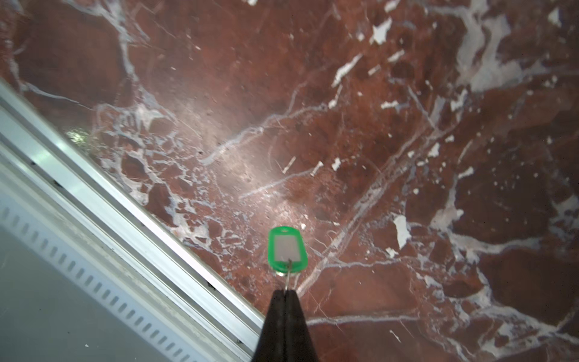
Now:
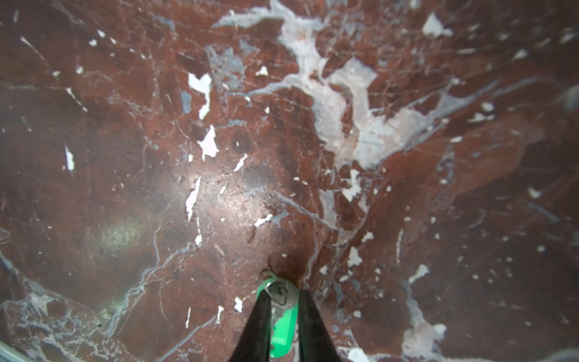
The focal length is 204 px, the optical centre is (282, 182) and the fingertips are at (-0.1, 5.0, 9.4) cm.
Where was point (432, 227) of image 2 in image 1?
[489, 144]
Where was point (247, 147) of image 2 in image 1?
[407, 46]
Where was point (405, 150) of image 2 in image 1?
[500, 88]
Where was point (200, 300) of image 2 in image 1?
[307, 152]
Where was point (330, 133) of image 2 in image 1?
[464, 59]
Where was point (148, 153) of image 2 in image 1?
[329, 19]
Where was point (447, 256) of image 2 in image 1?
[487, 165]
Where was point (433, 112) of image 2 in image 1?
[527, 70]
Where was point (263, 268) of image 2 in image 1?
[370, 141]
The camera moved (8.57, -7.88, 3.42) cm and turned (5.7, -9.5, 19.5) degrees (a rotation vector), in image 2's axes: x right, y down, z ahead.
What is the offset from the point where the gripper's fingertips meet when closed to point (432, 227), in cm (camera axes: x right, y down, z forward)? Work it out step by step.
Same point in image 1: (489, 144)
Lens distortion: small
Corrected for the turn = (489, 144) rotated by (-5.7, 9.5, -19.5) degrees = (534, 75)
Disparity in y = 75 − 227 = -152 px
Pixels from centre = 75 − 182 = -107 px
Depth = (focal length × move down − pixels from centre × move ahead) / disparity = (204 × (-7.88) − (-107) × 3.42) / (-152) = (-1607.52 − (-365.94)) / (-152) = -1241.58 / (-152) = 8.2 cm
Right of the camera = (x − centre x) × depth / focal length = (432 − 282) × 8.2 / 204 = 6.0 cm
Down from the camera = (y − centre y) × depth / focal length = (227 − 182) × 8.2 / 204 = 1.8 cm
From the fingertips = (right, down, depth) − fingertips = (6.0, 1.8, 8.2) − (-0.1, 5.0, 9.4) = (6.1, -3.2, -1.2) cm
Between the fingers? no
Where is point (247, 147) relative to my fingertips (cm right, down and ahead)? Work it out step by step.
Same point in image 1: (407, 46)
Lens distortion: small
Corrected for the turn = (407, 46) rotated by (-5.7, 9.5, -19.5) degrees = (393, 22)
Disparity in x = 393 − 247 = 146 px
Pixels from centre = 393 − 282 = 111 px
Depth = (focal length × move right − pixels from centre × move ahead) / disparity = (204 × 8.57 − 111 × 3.42) / 146 = (1748.28 − 379.62) / 146 = 1368.66 / 146 = 9.4 cm
Right of the camera = (x − centre x) × depth / focal length = (247 − 282) × 9.4 / 204 = -1.6 cm
Down from the camera = (y − centre y) × depth / focal length = (147 − 182) × 9.4 / 204 = -1.6 cm
From the fingertips = (right, down, depth) − fingertips = (-1.6, -1.6, 9.4) − (-0.1, 5.0, 9.4) = (-1.5, -6.6, 0.0) cm
Between the fingers? no
